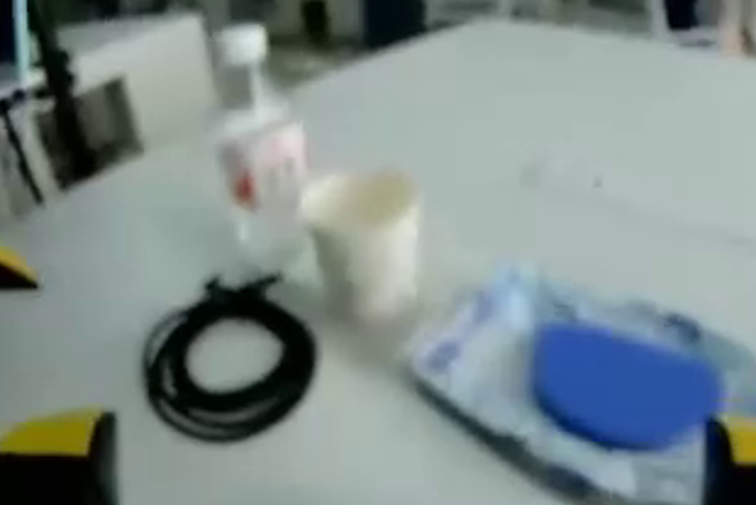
The true width of the cup is 5.7 cm.
The longest side of the cup is approximately 9.1 cm.
The camera is separated from the bottle by 31.4 cm.
